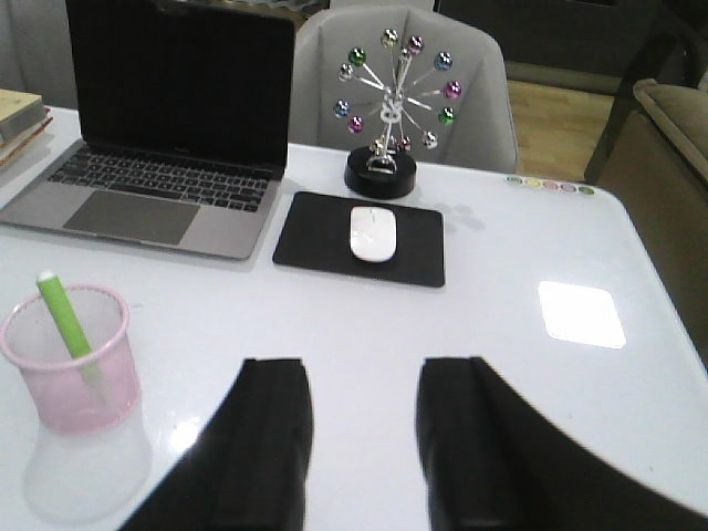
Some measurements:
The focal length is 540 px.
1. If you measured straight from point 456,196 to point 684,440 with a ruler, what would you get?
I get 41.4 centimetres.
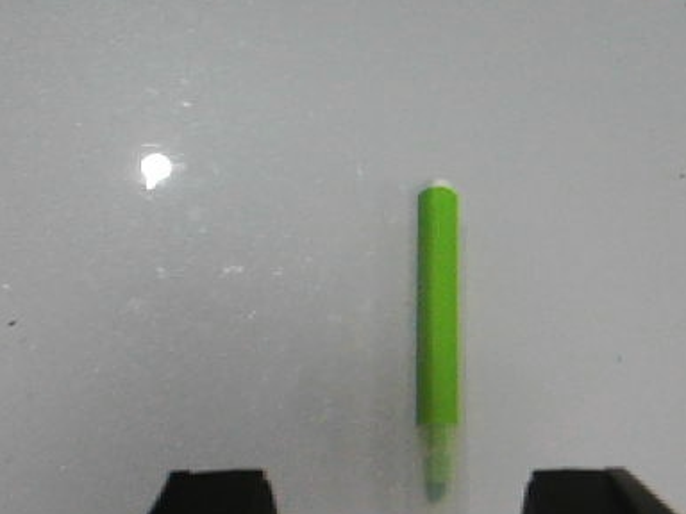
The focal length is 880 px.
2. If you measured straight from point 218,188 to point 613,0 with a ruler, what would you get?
I get 19.4 centimetres.
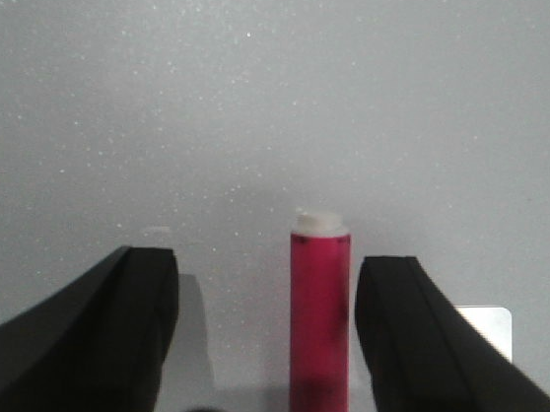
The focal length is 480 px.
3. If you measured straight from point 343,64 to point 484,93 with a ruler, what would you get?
I get 4.0 centimetres.
